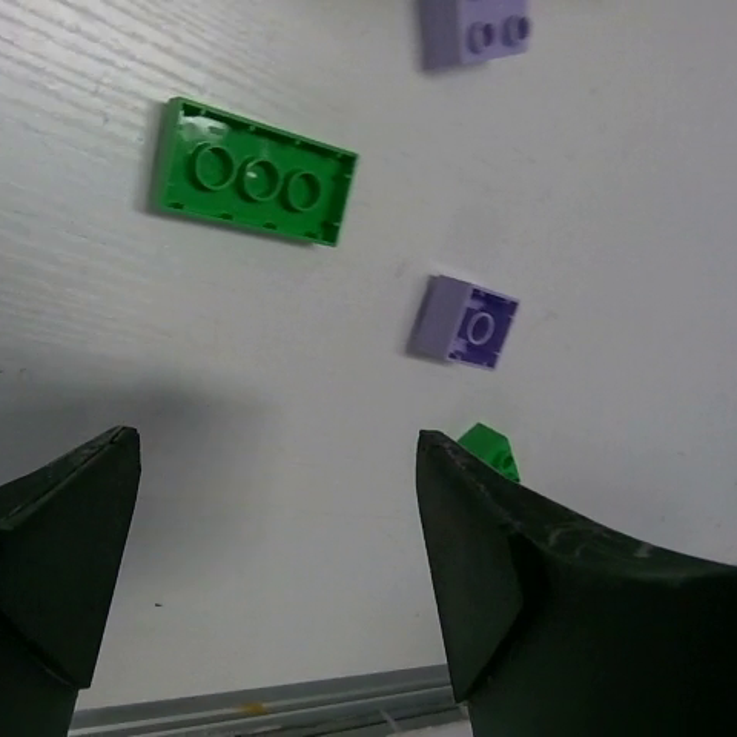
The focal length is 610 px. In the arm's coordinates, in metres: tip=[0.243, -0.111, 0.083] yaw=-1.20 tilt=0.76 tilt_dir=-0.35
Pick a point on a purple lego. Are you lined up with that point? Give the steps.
Purple lego: at (464, 31)
Spot straight below the gripper: (173, 365)
Gap right in the image ≈ 0.098 m
Gap up in the image ≈ 0.107 m
Image right, in the arm's axes = (cos(yaw), sin(yaw)) = (cos(-1.20), sin(-1.20)) = (0.362, -0.932)
Image up, in the arm's axes = (-sin(yaw), cos(yaw)) = (0.932, 0.362)
Move = gap right × image right + gap up × image up = 0.098 × (0.362, -0.932) + 0.107 × (0.932, 0.362) = (0.135, -0.053) m
Goal = tip + move = (0.243, -0.111) + (0.135, -0.053) = (0.378, -0.164) m
Length of the move = √(0.135² + (-0.053)²) = 0.145 m
Lined up (within 0.02 m)? 0.145 ≥ 0.02, so no
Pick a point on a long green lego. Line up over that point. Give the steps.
Long green lego: at (232, 169)
Spot straight below the gripper: (173, 365)
Gap right in the image ≈ 0.018 m
Gap up in the image ≈ 0.063 m
Image right, in the arm's axes = (cos(yaw), sin(yaw)) = (cos(-1.20), sin(-1.20)) = (0.362, -0.932)
Image up, in the arm's axes = (-sin(yaw), cos(yaw)) = (0.932, 0.362)
Move = gap right × image right + gap up × image up = 0.018 × (0.362, -0.932) + 0.063 × (0.932, 0.362) = (0.065, 0.006) m
Goal = tip + move = (0.243, -0.111) + (0.065, 0.006) = (0.308, -0.105) m
Length of the move = √(0.065² + 0.006²) = 0.065 m
Lined up to begin with (within 0.02 m)? 0.065 ≥ 0.02, so no
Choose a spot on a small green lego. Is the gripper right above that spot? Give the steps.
Small green lego: at (490, 446)
Spot straight below the gripper: (173, 365)
Gap right in the image ≈ 0.146 m
Gap up in the image ≈ -0.061 m
Image right, in the arm's axes = (cos(yaw), sin(yaw)) = (cos(-1.20), sin(-1.20)) = (0.362, -0.932)
Image up, in the arm's axes = (-sin(yaw), cos(yaw)) = (0.932, 0.362)
Move = gap right × image right + gap up × image up = 0.146 × (0.362, -0.932) + (-0.061) × (0.932, 0.362) = (-0.004, -0.158) m
Goal = tip + move = (0.243, -0.111) + (-0.004, -0.158) = (0.239, -0.269) m
Length of the move = √((-0.004)² + (-0.158)²) = 0.158 m
Lined up (within 0.02 m)? 0.158 ≥ 0.02, so no
